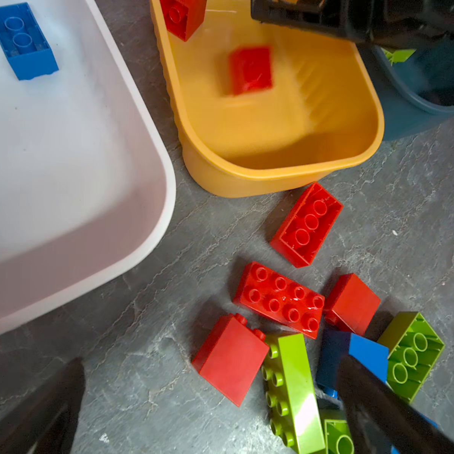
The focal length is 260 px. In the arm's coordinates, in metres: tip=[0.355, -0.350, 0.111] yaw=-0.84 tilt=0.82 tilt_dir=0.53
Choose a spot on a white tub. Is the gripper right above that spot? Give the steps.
White tub: pixel (13, 186)
Where the gripper would land: (180, 347)
Offset right in the image ≈ -0.127 m
Offset up in the image ≈ 0.106 m
Image right, in the arm's axes = (cos(yaw), sin(yaw)) = (cos(-0.84), sin(-0.84)) = (0.667, -0.745)
Image up, in the arm's axes = (-sin(yaw), cos(yaw)) = (0.745, 0.667)
Move = offset right · image right + offset up · image up = -0.127 · (0.667, -0.745) + 0.106 · (0.745, 0.667) = (-0.006, 0.165) m
Goal = tip + move = (0.355, -0.350) + (-0.006, 0.165) = (0.349, -0.185) m
Length of the move = √((-0.006)² + 0.165²) = 0.165 m
Lined up (within 0.02 m)? 0.165 ≥ 0.02, so no
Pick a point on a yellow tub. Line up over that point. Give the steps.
Yellow tub: pixel (263, 142)
Where the gripper would land: (180, 347)
Offset right in the image ≈ 0.074 m
Offset up in the image ≈ 0.168 m
Image right, in the arm's axes = (cos(yaw), sin(yaw)) = (cos(-0.84), sin(-0.84)) = (0.667, -0.745)
Image up, in the arm's axes = (-sin(yaw), cos(yaw)) = (0.745, 0.667)
Move = offset right · image right + offset up · image up = 0.074 · (0.667, -0.745) + 0.168 · (0.745, 0.667) = (0.175, 0.057) m
Goal = tip + move = (0.355, -0.350) + (0.175, 0.057) = (0.530, -0.293) m
Length of the move = √(0.175² + 0.057²) = 0.184 m
Already lined up (within 0.02 m)? 0.184 ≥ 0.02, so no
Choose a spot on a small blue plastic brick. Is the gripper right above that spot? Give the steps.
Small blue plastic brick: pixel (28, 52)
Where the gripper would land: (180, 347)
Offset right in the image ≈ -0.128 m
Offset up in the image ≈ 0.203 m
Image right, in the arm's axes = (cos(yaw), sin(yaw)) = (cos(-0.84), sin(-0.84)) = (0.667, -0.745)
Image up, in the arm's axes = (-sin(yaw), cos(yaw)) = (0.745, 0.667)
Move = offset right · image right + offset up · image up = -0.128 · (0.667, -0.745) + 0.203 · (0.745, 0.667) = (0.066, 0.231) m
Goal = tip + move = (0.355, -0.350) + (0.066, 0.231) = (0.421, -0.119) m
Length of the move = √(0.066² + 0.231²) = 0.240 m
Lined up (within 0.02 m)? 0.240 ≥ 0.02, so no
